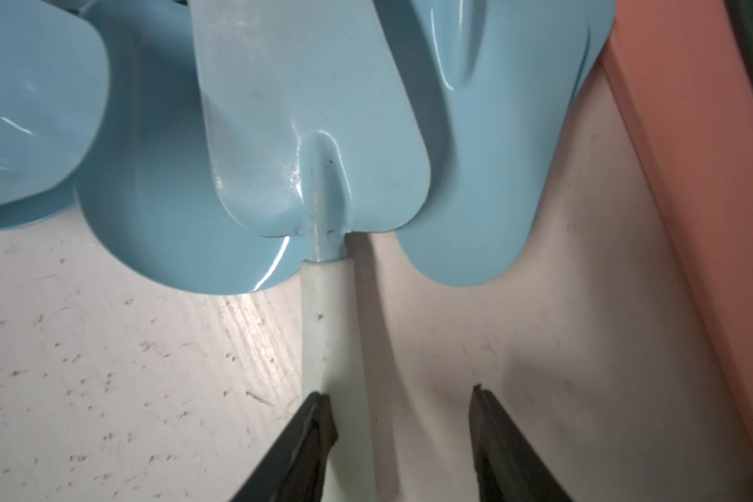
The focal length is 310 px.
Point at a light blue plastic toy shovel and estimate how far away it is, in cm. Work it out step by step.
Pixel: (320, 166)
Endpoints: (266, 235), (428, 181)
Size in pixels = sqrt((428 - 266)^2 + (235 - 181)^2) = 171 px
Real size ≈ 5.3 cm
Depth = focal length * real size / size in pixels = 310 * 5.3 / 171 = 9.6 cm
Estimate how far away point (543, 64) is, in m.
0.097
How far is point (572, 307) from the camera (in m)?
0.122
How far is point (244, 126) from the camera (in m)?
0.093
